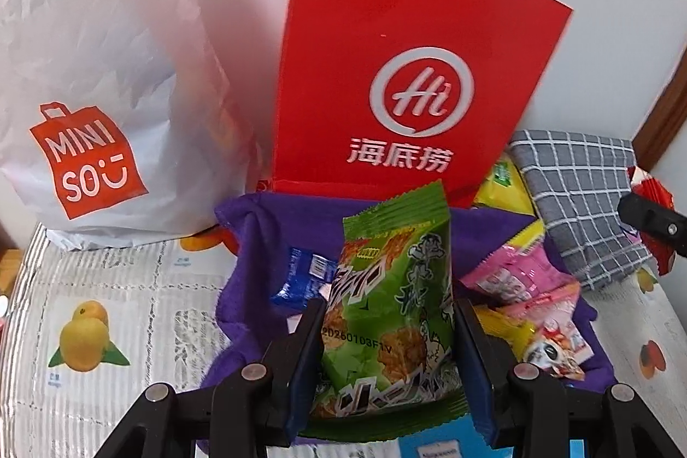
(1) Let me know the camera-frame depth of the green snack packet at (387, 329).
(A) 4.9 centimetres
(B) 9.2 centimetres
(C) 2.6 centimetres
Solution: B
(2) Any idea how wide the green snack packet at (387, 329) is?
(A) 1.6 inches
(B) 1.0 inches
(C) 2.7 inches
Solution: A
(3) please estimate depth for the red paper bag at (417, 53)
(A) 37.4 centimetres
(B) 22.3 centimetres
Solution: B
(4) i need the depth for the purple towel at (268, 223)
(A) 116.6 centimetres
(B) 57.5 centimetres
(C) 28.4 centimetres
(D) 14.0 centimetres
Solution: C
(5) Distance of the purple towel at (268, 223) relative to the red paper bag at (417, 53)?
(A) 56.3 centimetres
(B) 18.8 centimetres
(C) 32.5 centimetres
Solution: B
